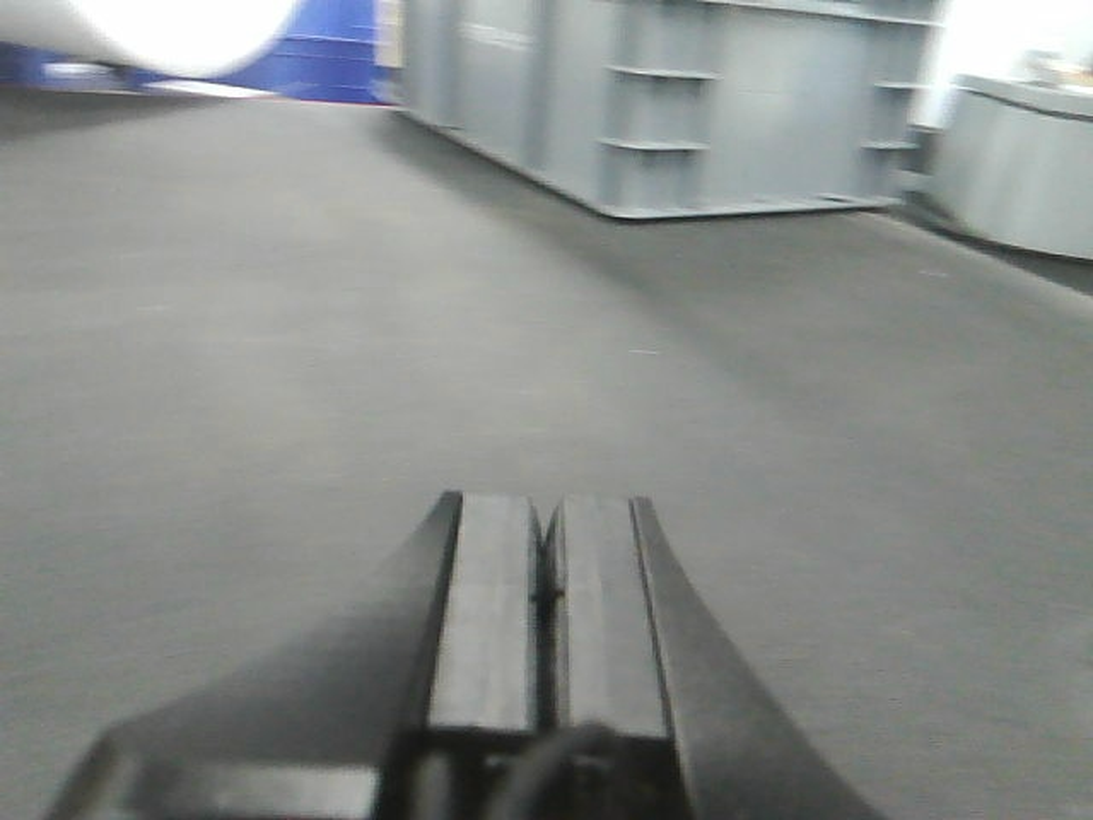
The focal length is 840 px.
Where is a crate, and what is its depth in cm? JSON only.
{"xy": [654, 110], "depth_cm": 77.7}
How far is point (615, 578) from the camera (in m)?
0.089
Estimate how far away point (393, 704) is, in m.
0.063
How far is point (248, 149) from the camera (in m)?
0.903
